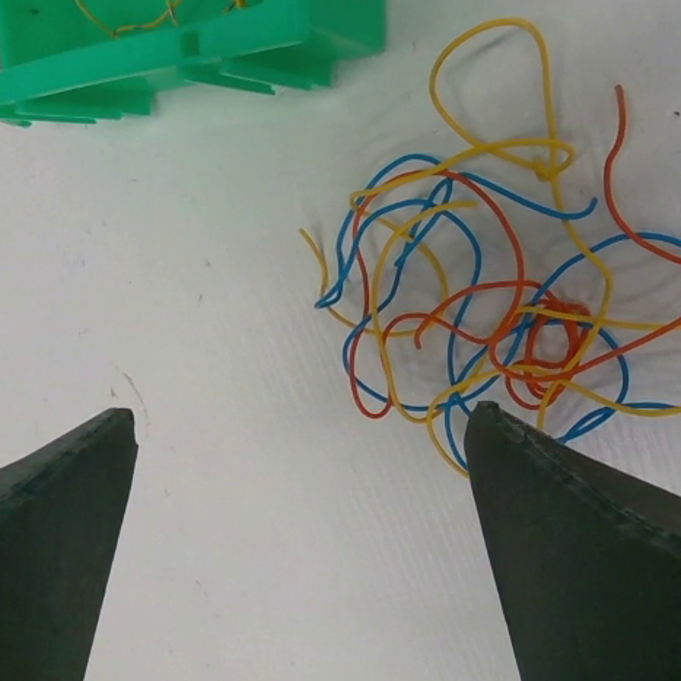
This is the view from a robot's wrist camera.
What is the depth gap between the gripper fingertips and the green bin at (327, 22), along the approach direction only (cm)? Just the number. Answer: 10
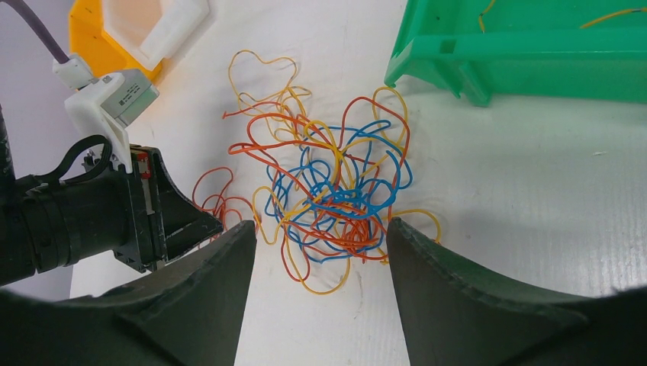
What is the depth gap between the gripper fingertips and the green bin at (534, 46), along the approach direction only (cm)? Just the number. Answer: 4
